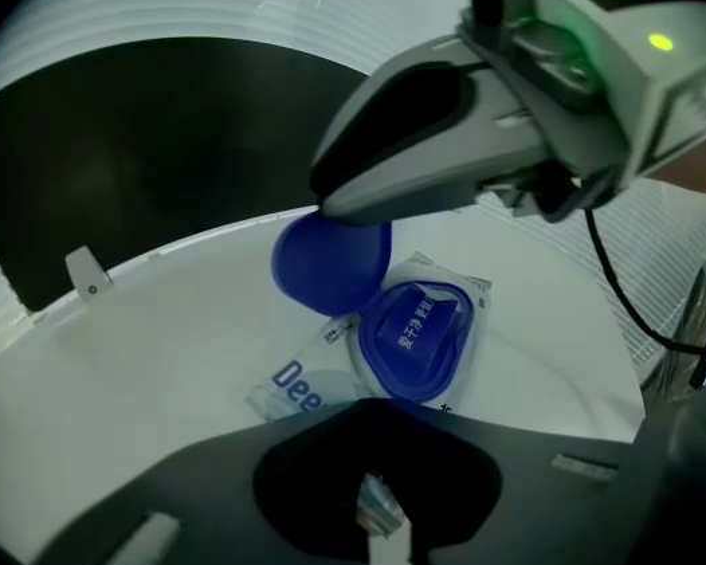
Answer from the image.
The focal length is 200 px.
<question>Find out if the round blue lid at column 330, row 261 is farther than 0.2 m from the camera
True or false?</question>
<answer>false</answer>
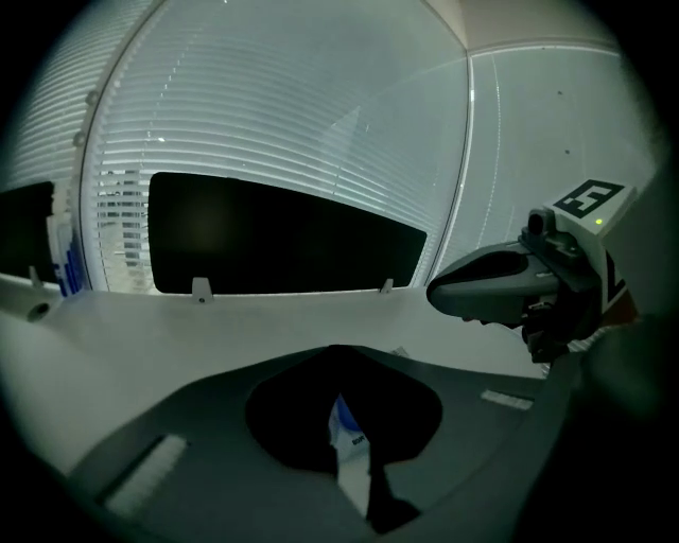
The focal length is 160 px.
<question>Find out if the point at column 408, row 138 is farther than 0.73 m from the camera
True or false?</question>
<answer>false</answer>
